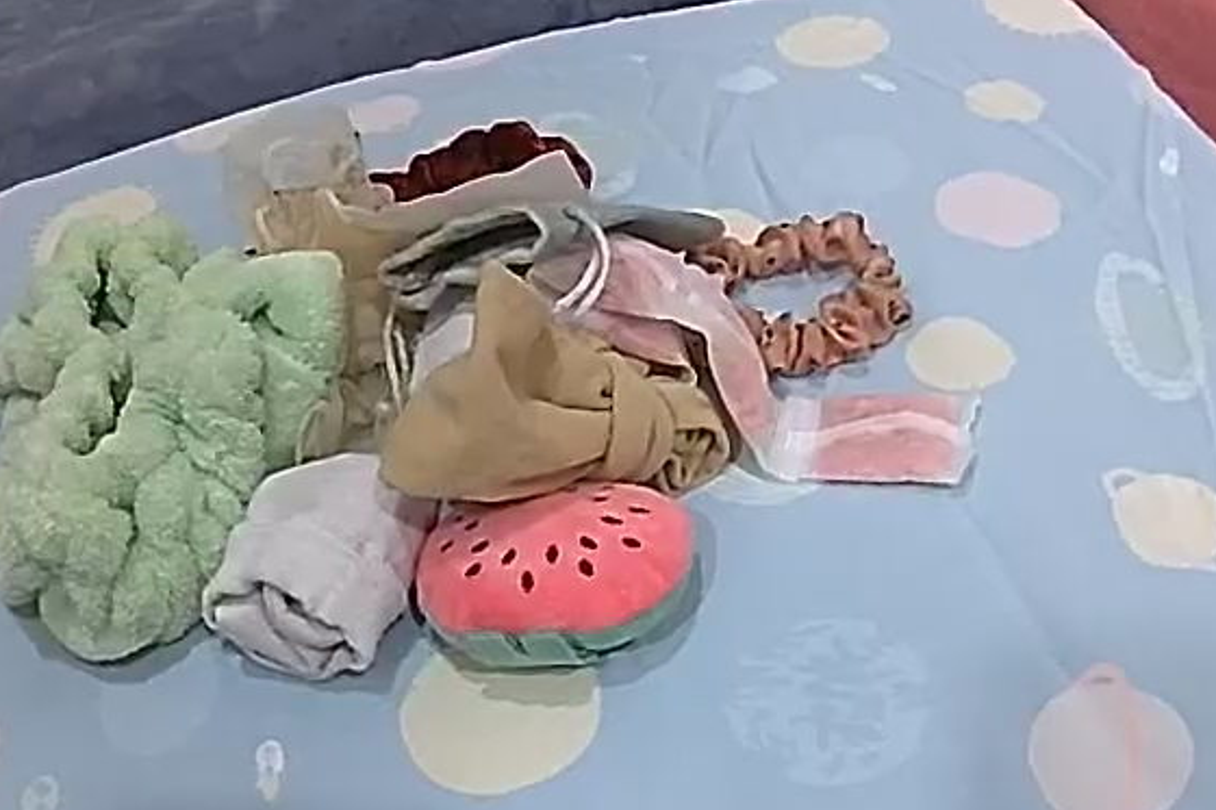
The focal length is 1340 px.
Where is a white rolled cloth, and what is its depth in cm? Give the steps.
Position in the image: (309, 585)
Edges: (276, 671), (371, 454)
Apparent size = sqrt((371 - 276)**2 + (671 - 454)**2) = 237 px
Physical size ~ 6.5 cm
Depth = focal length * physical size / apparent size = 1340 * 6.5 / 237 = 36.8 cm
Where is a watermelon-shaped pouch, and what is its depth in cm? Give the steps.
Position in the image: (559, 567)
Edges: (416, 606), (699, 558)
Apparent size = sqrt((699 - 416)**2 + (606 - 558)**2) = 287 px
Physical size ~ 7.5 cm
Depth = focal length * physical size / apparent size = 1340 * 7.5 / 287 = 35.0 cm
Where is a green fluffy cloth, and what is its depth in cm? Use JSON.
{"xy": [146, 454], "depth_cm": 35.0}
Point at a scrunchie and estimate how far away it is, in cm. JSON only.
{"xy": [819, 292], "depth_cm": 44.6}
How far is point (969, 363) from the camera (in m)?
0.41
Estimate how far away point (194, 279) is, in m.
0.41
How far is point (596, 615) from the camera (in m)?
0.33
